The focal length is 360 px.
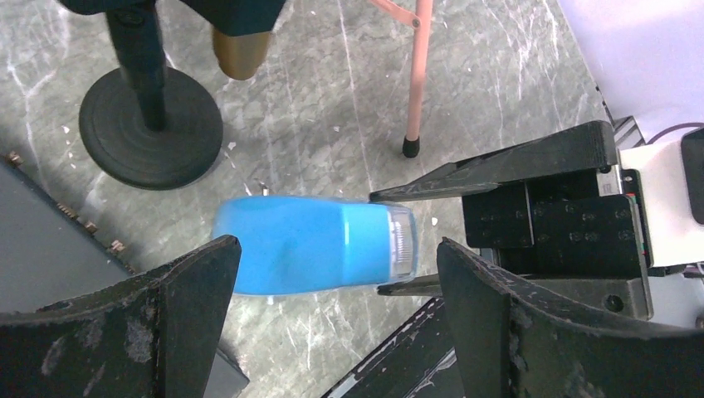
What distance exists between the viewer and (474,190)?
0.656ft

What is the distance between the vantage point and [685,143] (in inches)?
6.52

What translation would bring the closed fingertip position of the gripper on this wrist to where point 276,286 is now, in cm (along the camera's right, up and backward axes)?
(-3.3, -2.7, -3.8)

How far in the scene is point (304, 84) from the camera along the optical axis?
1.243ft

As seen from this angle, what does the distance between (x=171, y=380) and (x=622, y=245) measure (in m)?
0.195

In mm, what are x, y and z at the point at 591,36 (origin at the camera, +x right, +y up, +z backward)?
(420, 288, -619)

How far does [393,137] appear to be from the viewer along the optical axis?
41.9 cm

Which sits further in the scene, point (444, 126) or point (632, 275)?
point (444, 126)

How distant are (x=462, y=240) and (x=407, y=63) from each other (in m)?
0.231

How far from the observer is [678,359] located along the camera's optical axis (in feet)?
0.143

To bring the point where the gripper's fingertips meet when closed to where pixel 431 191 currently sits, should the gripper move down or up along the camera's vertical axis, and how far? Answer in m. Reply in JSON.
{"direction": "up", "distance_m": 0.023}

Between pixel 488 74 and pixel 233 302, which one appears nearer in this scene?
pixel 233 302

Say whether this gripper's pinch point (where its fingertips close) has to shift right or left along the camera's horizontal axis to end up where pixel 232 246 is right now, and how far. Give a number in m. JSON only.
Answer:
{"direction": "left", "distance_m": 0.040}

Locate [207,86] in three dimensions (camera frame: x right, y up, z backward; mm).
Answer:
(-135, 108, -337)

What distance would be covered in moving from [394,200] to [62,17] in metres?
0.316

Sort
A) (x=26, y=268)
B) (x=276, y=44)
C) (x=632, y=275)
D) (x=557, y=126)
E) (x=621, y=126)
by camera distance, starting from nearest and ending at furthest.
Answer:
(x=632, y=275)
(x=26, y=268)
(x=276, y=44)
(x=557, y=126)
(x=621, y=126)

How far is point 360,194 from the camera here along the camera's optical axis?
1.292ft

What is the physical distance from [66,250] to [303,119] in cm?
22.9

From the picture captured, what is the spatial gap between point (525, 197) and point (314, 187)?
0.215m

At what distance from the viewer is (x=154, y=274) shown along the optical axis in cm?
9.8

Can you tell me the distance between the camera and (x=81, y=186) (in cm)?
28.6

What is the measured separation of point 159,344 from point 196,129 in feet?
0.858

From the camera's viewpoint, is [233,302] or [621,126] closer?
[233,302]

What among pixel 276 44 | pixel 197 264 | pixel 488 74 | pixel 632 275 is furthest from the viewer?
pixel 488 74

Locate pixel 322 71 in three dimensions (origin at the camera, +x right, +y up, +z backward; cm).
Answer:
(-3.1, 14.1, -39.0)

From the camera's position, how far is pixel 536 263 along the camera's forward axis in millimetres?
206

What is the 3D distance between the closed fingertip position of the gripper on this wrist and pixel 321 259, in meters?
0.025
